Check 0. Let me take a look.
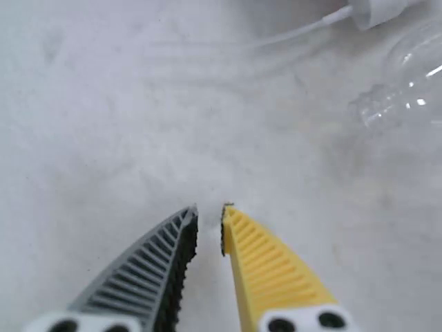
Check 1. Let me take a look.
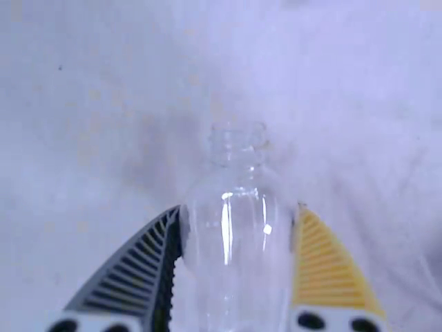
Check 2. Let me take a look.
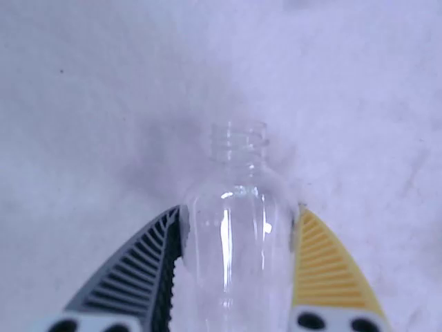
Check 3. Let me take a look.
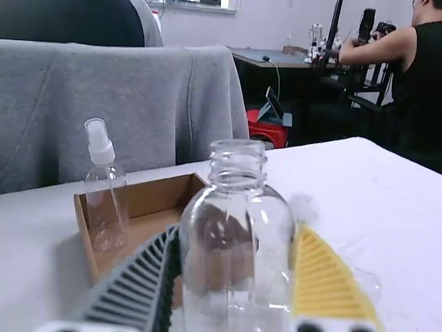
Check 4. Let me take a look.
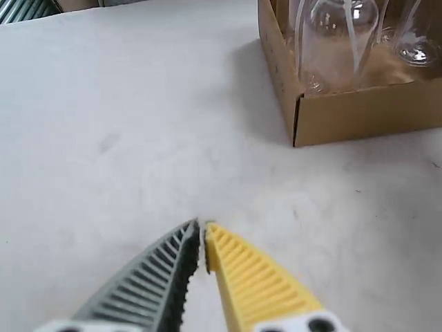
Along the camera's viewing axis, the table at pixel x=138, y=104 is 0.35 m out.
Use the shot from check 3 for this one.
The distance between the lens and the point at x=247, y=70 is 1.85 m.
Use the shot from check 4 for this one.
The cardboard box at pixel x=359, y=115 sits 0.26 m from the camera.
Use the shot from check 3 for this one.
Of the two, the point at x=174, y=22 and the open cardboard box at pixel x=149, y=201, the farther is the point at x=174, y=22.
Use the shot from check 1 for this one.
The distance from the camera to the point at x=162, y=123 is 0.13 m.
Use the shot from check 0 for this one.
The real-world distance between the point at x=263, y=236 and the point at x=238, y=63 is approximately 0.10 m.
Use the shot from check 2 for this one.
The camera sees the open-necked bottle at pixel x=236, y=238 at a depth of 0.13 m.
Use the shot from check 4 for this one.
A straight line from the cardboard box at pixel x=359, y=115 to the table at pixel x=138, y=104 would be 0.23 m long.
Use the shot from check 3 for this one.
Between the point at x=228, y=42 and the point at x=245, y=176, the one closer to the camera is the point at x=245, y=176.
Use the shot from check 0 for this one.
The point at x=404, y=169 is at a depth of 0.14 m.
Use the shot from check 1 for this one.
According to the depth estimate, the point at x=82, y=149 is 0.13 m from the camera.
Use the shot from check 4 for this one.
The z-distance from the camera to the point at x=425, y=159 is 0.27 m.
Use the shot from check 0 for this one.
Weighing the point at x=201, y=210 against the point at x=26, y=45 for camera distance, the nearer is the point at x=201, y=210.
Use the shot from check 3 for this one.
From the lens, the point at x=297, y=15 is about 2.53 m away.
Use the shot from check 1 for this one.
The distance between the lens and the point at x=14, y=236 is 0.13 m.
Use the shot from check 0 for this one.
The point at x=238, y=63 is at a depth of 0.18 m.
